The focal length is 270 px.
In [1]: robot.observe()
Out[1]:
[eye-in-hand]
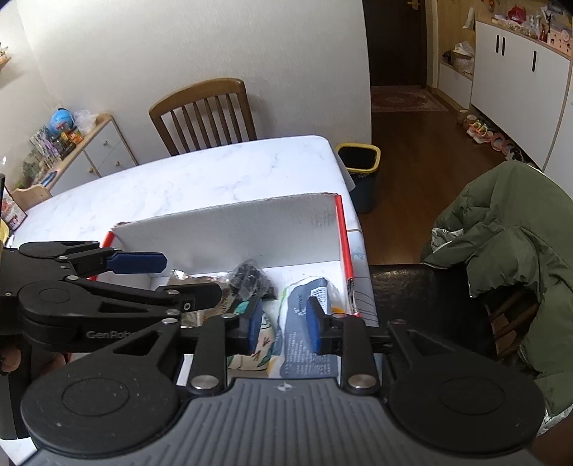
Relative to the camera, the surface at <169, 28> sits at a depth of 80.2 cm.
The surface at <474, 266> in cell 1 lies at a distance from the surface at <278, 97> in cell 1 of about 104.1 cm.
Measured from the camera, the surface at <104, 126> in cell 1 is 102.5 cm away.
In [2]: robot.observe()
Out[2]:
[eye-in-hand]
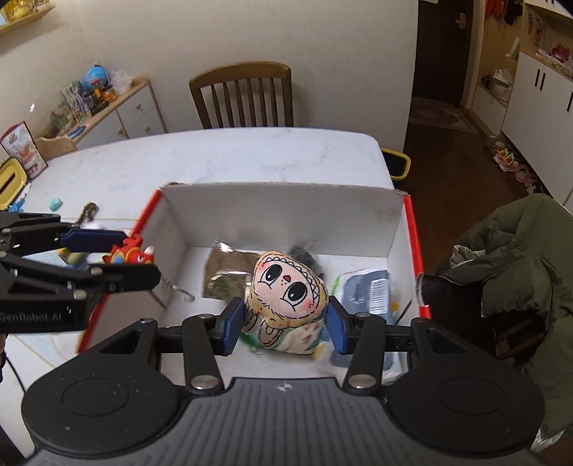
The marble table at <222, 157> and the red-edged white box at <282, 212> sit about 28.0 cm from each other.
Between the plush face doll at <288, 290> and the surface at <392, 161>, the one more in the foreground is the plush face doll at <288, 290>.
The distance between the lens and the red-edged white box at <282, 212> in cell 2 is 29.3 cm.
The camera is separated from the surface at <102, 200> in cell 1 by 55.6 cm.
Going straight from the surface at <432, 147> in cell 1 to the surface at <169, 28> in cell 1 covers 177.2 cm.
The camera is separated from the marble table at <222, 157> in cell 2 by 50.8 cm.
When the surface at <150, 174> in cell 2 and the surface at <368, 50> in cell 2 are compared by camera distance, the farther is the surface at <368, 50> in cell 2.
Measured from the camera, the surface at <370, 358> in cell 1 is 6.7 cm away.
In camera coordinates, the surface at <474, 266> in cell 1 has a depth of 48.5 cm.
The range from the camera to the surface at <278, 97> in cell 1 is 110.5 cm.
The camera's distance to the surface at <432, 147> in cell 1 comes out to 162.5 cm.
